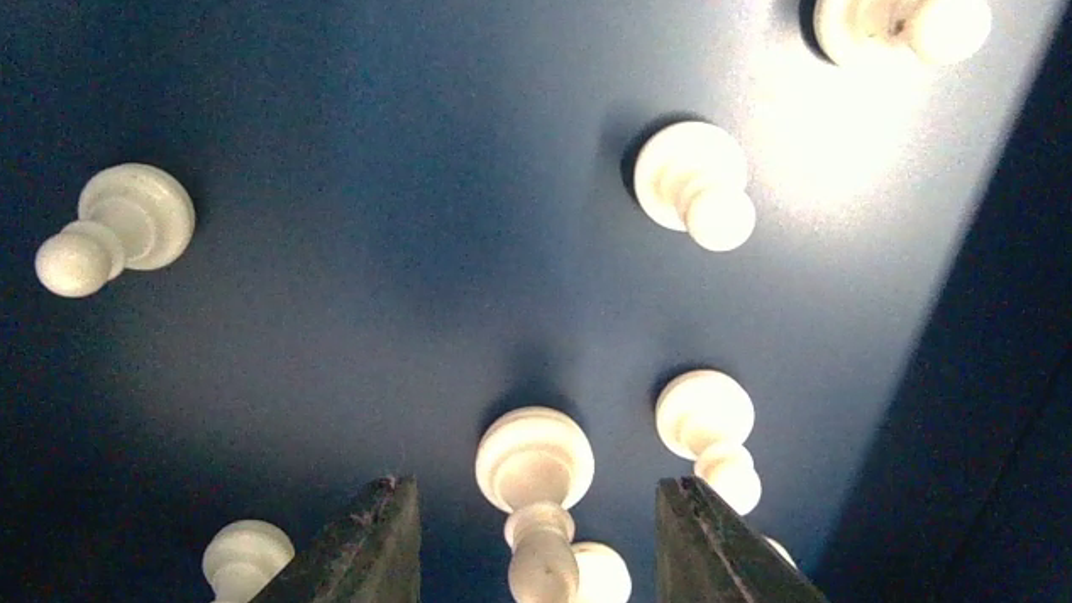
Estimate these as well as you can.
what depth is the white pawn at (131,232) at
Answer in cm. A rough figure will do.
10 cm from the camera.
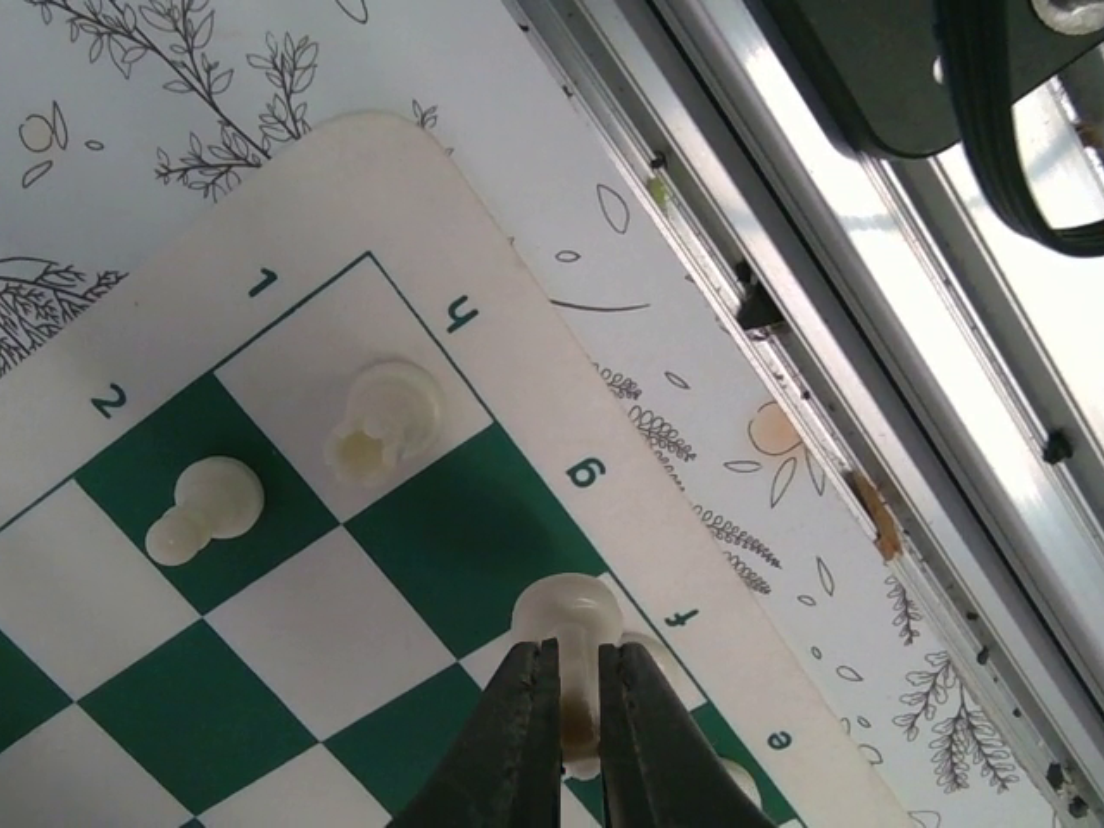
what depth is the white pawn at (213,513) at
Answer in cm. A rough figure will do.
13 cm from the camera.
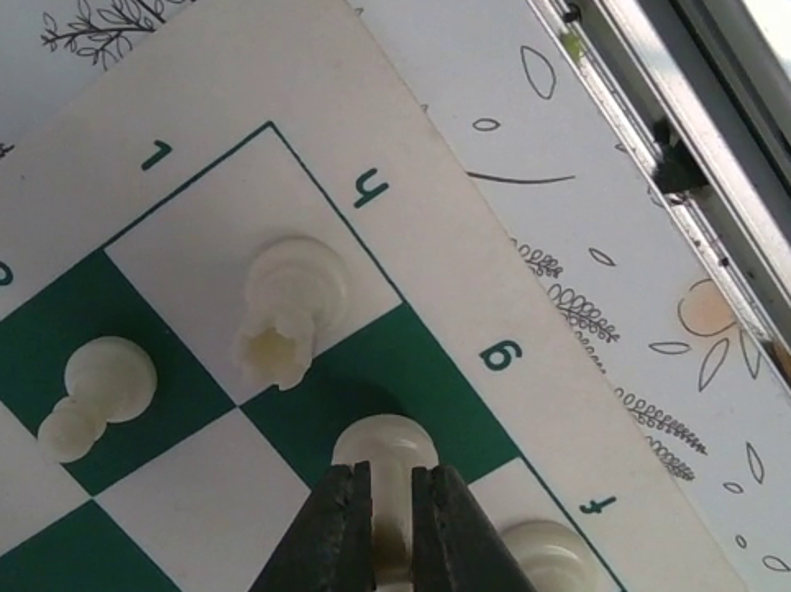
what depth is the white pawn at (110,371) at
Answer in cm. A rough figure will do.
12 cm from the camera.
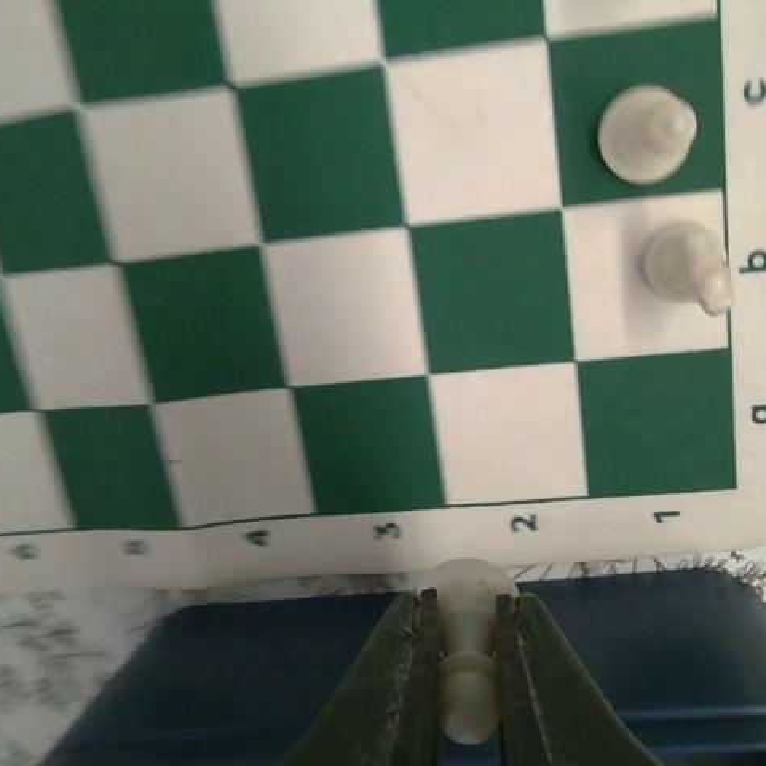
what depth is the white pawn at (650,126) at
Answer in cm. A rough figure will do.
15 cm from the camera.
